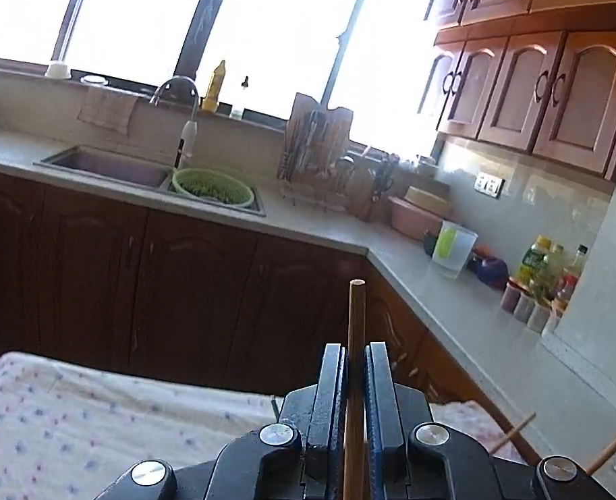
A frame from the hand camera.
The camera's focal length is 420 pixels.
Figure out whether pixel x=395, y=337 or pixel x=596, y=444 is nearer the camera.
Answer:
Pixel x=596, y=444
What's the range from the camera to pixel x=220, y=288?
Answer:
About 1.32 metres
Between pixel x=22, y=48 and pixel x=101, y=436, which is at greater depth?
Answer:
Pixel x=22, y=48
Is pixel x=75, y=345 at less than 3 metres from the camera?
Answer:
Yep
